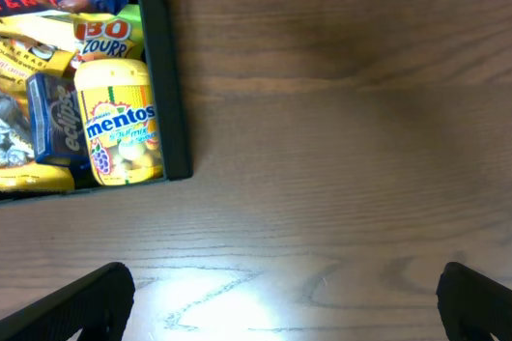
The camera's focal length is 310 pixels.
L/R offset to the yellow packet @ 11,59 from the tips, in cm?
21.9 left

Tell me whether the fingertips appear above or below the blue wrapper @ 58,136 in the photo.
below

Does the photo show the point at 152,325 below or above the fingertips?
below

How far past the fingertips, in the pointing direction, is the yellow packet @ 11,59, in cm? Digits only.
18.9

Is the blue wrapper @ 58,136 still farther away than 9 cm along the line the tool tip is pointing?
yep

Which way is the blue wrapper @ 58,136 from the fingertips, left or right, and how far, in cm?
18.2 left

